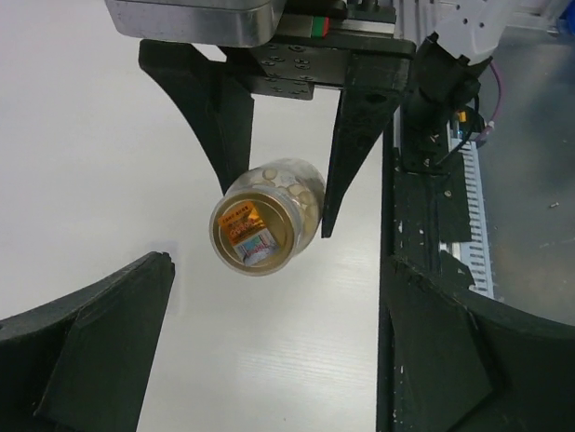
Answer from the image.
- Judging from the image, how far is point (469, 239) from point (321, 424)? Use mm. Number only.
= 300
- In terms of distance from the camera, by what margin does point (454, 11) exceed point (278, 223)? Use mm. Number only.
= 256
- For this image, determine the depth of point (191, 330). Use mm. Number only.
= 427
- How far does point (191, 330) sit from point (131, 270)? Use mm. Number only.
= 334
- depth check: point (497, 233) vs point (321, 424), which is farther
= point (497, 233)
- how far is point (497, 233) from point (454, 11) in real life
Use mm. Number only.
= 286
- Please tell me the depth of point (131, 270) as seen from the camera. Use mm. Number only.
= 119
